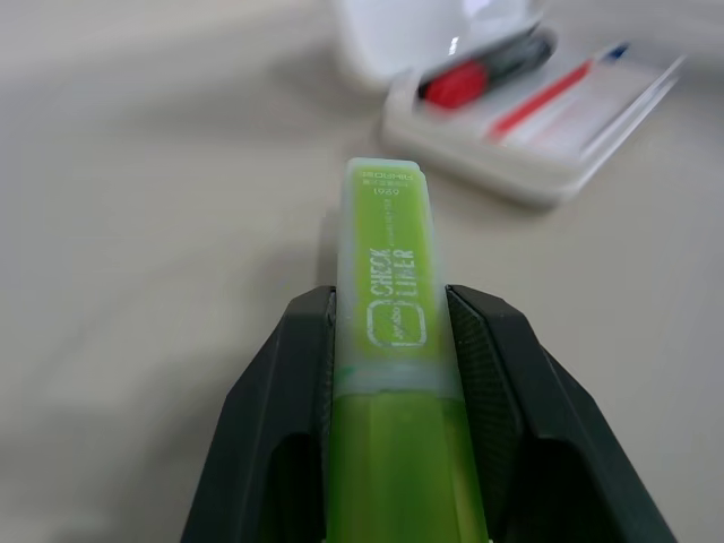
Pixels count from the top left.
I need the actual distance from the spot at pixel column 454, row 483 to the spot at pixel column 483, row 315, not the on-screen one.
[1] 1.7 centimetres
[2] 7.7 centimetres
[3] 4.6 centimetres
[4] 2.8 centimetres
4
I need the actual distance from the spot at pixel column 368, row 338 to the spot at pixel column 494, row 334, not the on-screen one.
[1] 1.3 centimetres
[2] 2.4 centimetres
2
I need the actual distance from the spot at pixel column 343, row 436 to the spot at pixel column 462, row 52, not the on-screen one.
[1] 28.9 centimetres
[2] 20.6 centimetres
2
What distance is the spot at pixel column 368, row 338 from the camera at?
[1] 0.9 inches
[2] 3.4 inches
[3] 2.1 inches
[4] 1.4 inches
2
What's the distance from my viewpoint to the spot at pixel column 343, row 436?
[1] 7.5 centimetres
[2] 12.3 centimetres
1
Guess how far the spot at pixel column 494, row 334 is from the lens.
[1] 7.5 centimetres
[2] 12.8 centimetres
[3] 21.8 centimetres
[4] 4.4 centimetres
1
